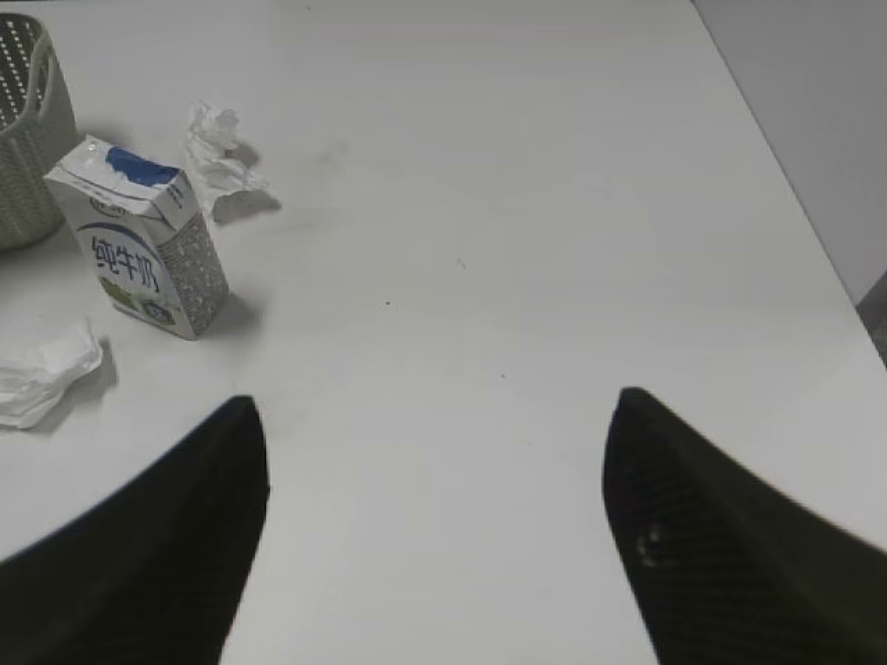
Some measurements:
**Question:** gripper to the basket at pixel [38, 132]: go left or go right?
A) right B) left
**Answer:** B) left

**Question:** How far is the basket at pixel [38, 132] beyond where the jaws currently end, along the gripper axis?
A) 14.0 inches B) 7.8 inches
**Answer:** A) 14.0 inches

